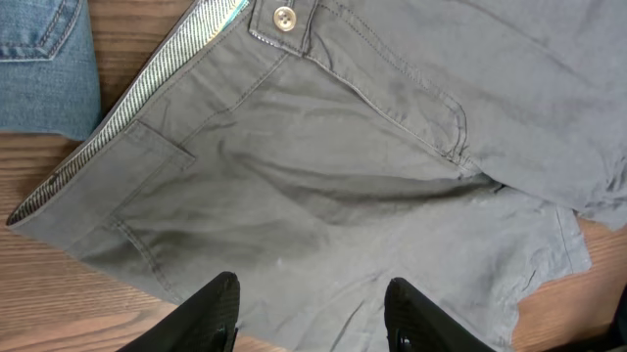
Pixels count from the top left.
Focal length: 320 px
Input: sideways move needed to align with the pocket @ (37, 21) in meters? Roughly is fine.
Output: left 0.14 m
Input: Would the gripper still be short of the grey cloth @ (375, 146) after advancing 0.1 m in the direction it points?
Output: yes
Input: Give the lateral move that would center the gripper on the light-blue cloth @ (49, 69). Use meters. Roughly is fine.
Output: left 0.14 m
Input: Tell me whether the pocket @ (37, 21) is above or below the gripper axis in the wrist view, and how far. Use meters. Roughly is fine.
Output: up 0.07 m
Input: Going 0.2 m along the direction the fingers point: short of the pocket @ (37, 21) still?
Output: no
Input: In the direction the fingers point, how far is the light-blue cloth @ (49, 69) ahead of the jaws in meters? Roughly is fine.
Output: 0.10 m
Input: For alignment with the grey cloth @ (375, 146), would you move the gripper left or right?
Output: right
